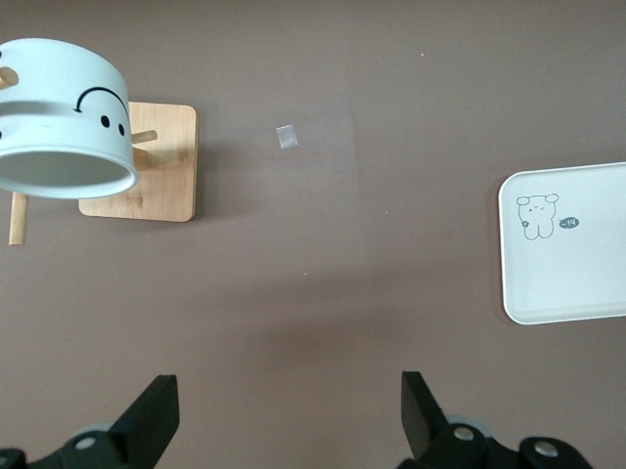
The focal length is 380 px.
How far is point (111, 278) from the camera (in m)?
0.55
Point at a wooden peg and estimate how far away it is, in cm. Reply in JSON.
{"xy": [21, 200], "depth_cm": 30.2}
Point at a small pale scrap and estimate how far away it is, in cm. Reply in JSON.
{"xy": [286, 132], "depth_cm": 52.7}
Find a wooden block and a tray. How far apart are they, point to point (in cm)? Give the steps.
Wooden block: pixel (163, 192), depth: about 52.4 cm
Tray: pixel (561, 215), depth: about 53.5 cm
Difference across the image: about 56.2 cm
Depth difference = 53.5 - 52.4 = 1.1 cm
Straight-line distance = sqrt(difference across the image^2 + depth difference^2) = sqrt(56.2^2 + 1.1^2) = 56.2 cm
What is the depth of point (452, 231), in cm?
53.9
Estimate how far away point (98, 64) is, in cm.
27.1
